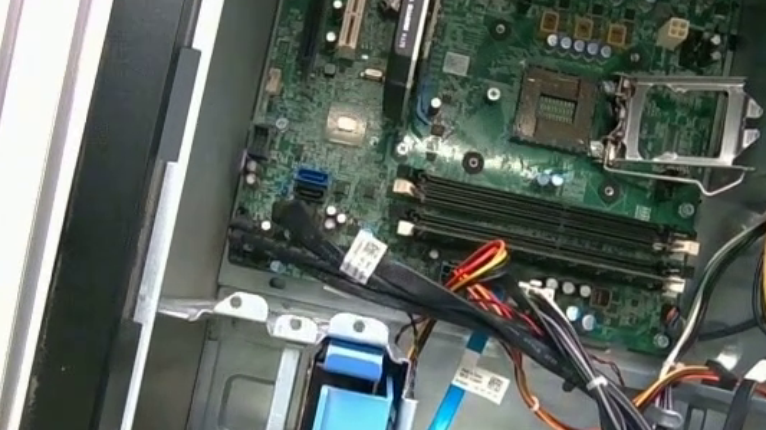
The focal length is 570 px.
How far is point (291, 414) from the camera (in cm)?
17.1
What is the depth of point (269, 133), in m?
0.298
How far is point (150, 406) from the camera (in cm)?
24.2
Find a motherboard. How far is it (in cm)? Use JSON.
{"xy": [549, 125], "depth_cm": 30.5}
